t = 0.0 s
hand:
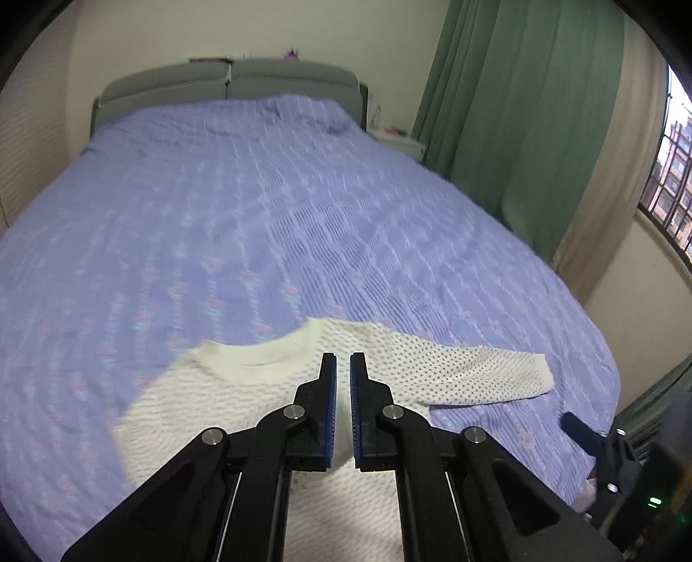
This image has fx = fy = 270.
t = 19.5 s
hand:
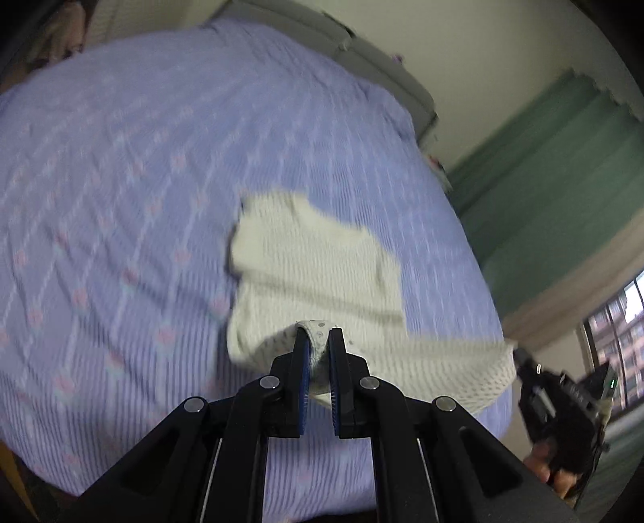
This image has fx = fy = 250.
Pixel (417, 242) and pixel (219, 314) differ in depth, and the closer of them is pixel (219, 314).
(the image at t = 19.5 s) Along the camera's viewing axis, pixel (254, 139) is 39.8cm out.
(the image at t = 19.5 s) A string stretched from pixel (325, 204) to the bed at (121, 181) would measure 32.5cm.
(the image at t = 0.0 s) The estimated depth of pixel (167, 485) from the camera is 4.0cm.
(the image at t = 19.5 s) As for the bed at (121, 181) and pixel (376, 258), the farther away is pixel (376, 258).
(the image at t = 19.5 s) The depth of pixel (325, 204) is 41.8cm.
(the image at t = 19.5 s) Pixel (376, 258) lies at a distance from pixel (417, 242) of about 21.6cm.
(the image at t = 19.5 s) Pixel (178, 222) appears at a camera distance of 25.5cm.
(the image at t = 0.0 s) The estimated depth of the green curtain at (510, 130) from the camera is 116.7cm.
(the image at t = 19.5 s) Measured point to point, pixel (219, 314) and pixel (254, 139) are 32.6cm apart.
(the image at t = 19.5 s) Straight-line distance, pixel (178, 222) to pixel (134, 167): 11.4cm.
